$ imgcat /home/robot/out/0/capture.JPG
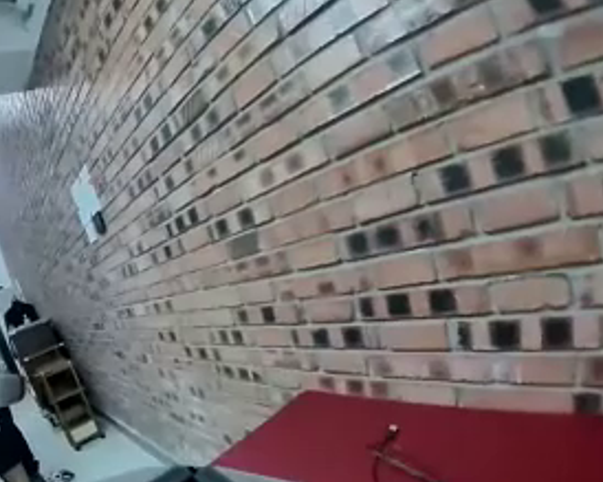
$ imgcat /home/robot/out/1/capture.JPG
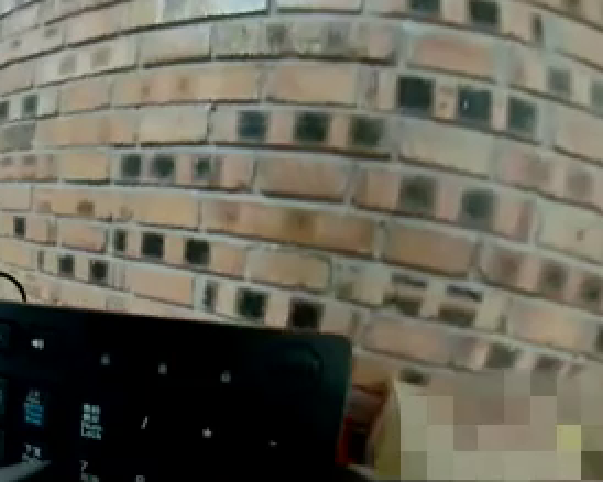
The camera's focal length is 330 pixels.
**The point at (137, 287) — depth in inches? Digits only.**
19.5

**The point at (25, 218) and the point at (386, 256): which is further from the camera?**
point at (25, 218)

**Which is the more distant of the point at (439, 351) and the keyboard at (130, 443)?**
point at (439, 351)

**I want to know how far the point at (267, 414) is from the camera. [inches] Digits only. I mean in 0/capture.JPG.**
35.3

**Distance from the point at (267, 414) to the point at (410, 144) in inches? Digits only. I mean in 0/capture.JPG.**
31.0

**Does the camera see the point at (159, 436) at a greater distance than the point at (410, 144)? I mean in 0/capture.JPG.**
yes

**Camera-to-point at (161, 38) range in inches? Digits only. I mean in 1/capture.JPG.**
17.7

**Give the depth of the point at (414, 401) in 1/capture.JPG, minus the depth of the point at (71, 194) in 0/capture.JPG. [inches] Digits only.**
-41.1

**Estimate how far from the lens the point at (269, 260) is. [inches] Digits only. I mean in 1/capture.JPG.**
18.3

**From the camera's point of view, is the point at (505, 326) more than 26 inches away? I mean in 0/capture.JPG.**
no

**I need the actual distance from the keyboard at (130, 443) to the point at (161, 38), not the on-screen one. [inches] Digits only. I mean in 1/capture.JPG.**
21.5

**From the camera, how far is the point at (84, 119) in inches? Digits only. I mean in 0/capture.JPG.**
45.8

